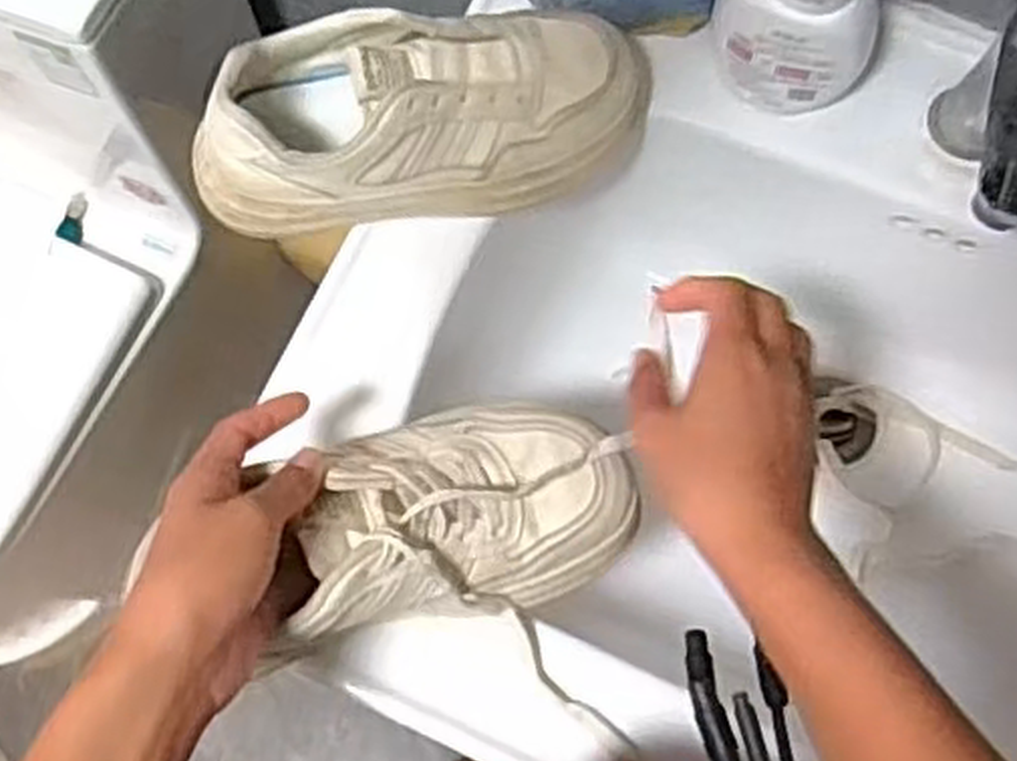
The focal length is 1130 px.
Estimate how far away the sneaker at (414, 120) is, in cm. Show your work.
Edges: (191, 143), (651, 82)
Physical size across the line of sight: about 24.6 cm
Apparent size = sqrt((651 - 191)^2 + (143 - 82)^2) = 464 px
Distance from the camera = focal length * physical size / apparent size = 1130 * 24.6 / 464 = 59.9 cm
